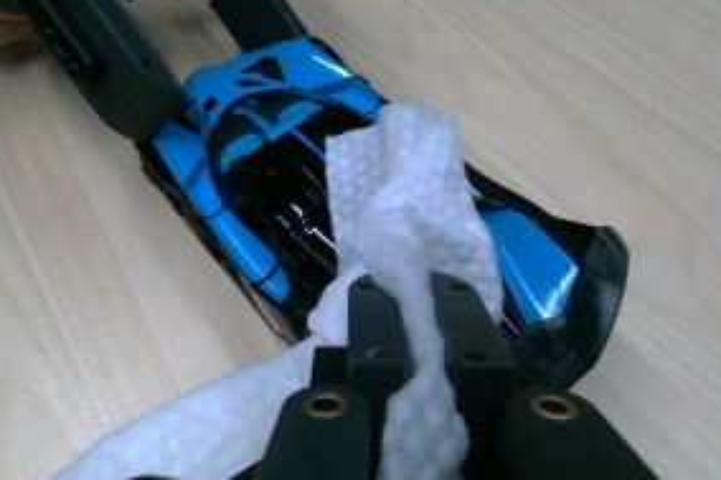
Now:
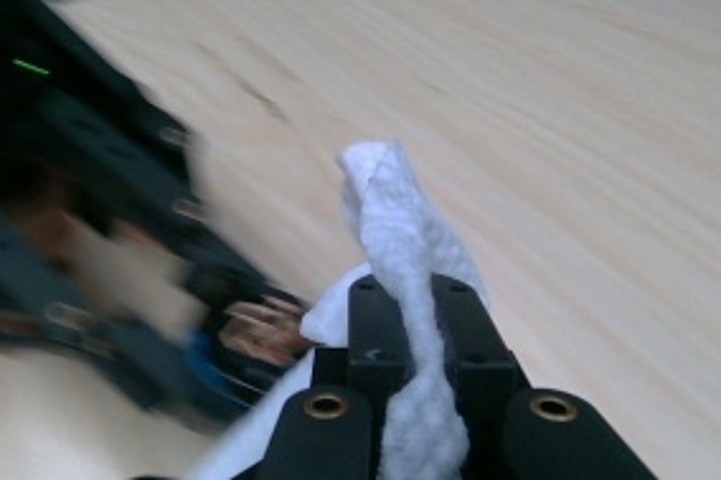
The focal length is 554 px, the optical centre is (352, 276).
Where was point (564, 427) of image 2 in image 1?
on the gripper
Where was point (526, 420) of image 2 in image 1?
on the gripper
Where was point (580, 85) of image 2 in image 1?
out of view
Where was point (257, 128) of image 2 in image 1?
out of view
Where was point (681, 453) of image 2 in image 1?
[618, 130]
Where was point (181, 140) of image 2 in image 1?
moved
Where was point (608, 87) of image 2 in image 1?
out of view
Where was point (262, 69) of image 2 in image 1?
out of view
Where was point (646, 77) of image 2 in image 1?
out of view
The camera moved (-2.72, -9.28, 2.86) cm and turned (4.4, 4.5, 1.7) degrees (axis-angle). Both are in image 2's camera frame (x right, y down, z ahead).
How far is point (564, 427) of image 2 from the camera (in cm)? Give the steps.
Same point in image 1: it moves with the camera, so can't triangulate
Depth by eye: about 6.5 cm
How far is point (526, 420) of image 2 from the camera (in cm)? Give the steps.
Same point in image 1: it moves with the camera, so can't triangulate
Depth by eye: about 6.7 cm
